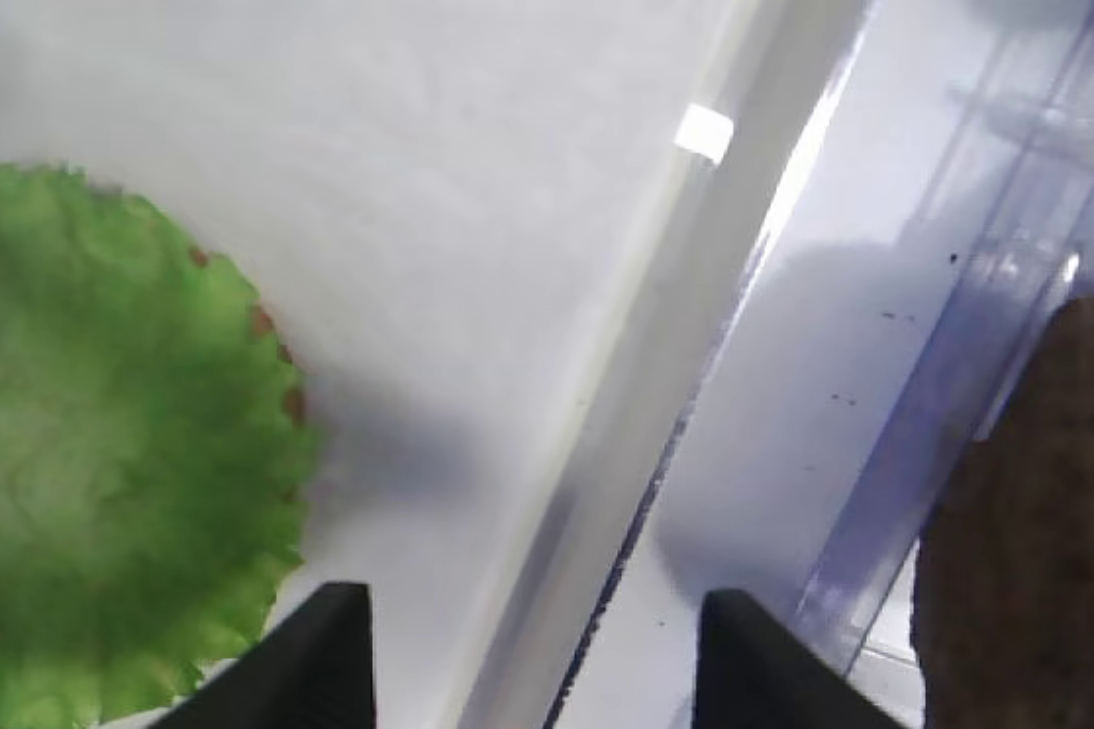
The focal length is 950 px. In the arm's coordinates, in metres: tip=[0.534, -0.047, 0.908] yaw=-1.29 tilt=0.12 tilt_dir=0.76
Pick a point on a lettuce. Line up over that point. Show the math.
Lettuce: pixel (114, 461)
Spot straight below the gripper: (566, 445)
Gap right in the picture ≈ -0.088 m
Gap up in the picture ≈ 0.001 m
Picture right, in the arm's axes = (cos(yaw), sin(yaw)) = (cos(-1.29), sin(-1.29)) = (0.277, -0.961)
Picture up, in the arm's axes = (-sin(yaw), cos(yaw)) = (0.961, 0.277)
Move = gap right × picture right + gap up × picture up = -0.088 × (0.277, -0.961) + 0.001 × (0.961, 0.277) = (-0.023, 0.085) m
Target = tip + move = (0.534, -0.047) + (-0.023, 0.085) = (0.511, 0.038) m
Length of the move = √((-0.023)² + 0.085²) = 0.088 m
Lined up to begin with (within 0.02 m)? 0.088 ≥ 0.02, so no
